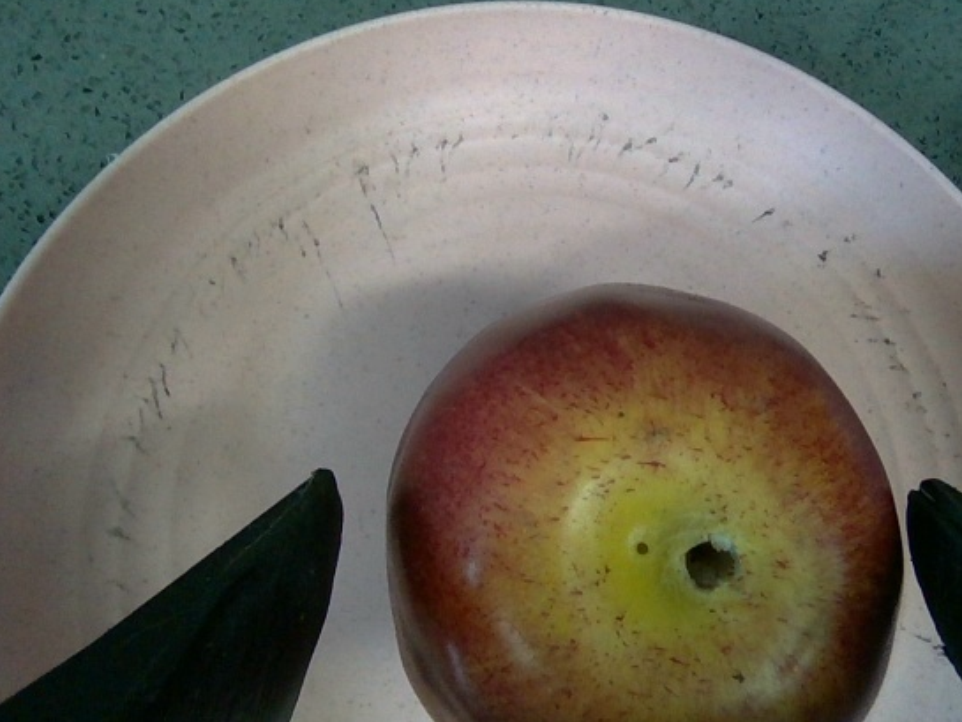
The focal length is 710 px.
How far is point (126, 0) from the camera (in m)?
0.20
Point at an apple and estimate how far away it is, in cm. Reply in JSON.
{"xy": [646, 564], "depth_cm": 8.1}
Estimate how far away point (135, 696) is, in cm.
6.2
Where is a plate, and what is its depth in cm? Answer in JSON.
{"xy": [233, 316], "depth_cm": 15.8}
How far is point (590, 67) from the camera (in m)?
0.18
